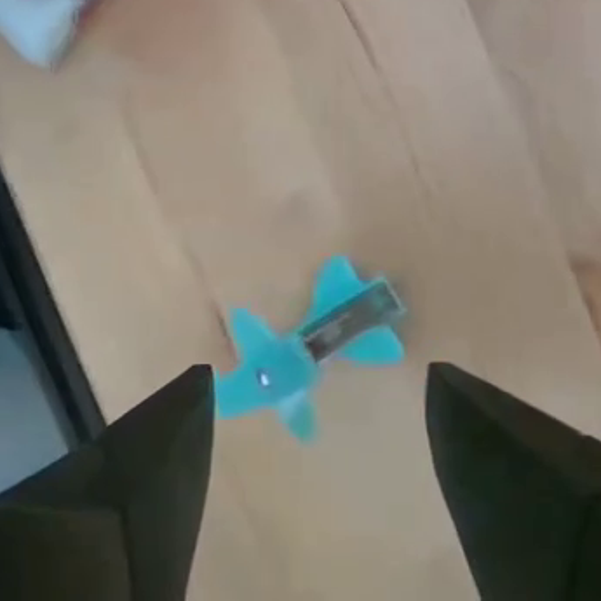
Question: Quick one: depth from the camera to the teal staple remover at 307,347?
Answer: 6.3 inches

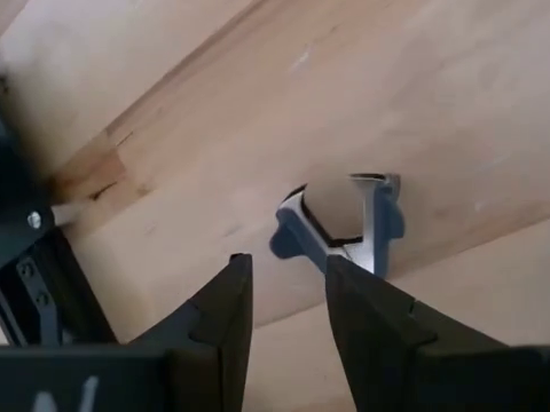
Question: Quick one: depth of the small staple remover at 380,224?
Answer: 5.9 inches

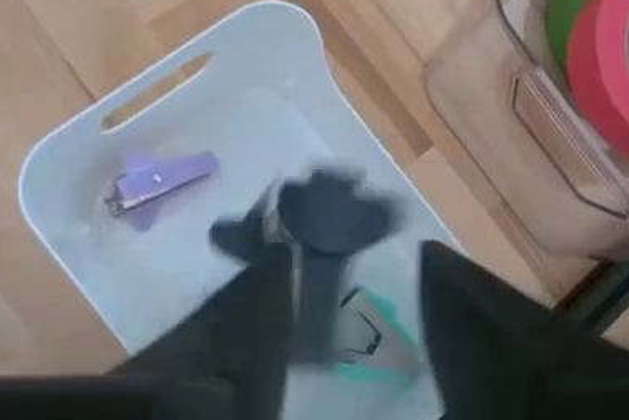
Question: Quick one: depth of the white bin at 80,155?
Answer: 8.7 inches

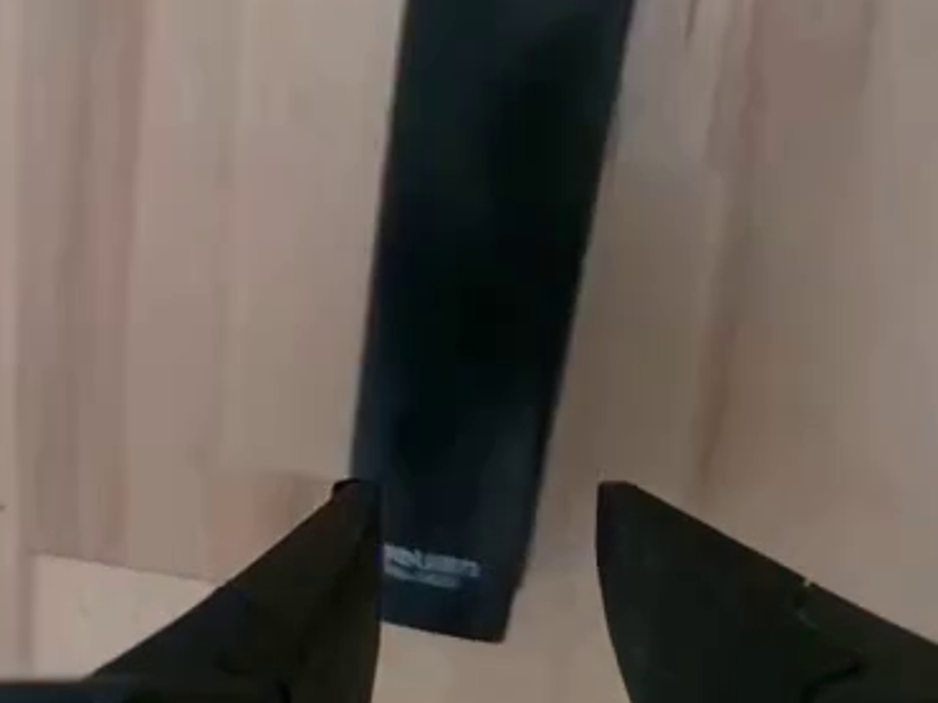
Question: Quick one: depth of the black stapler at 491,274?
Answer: 4.6 inches

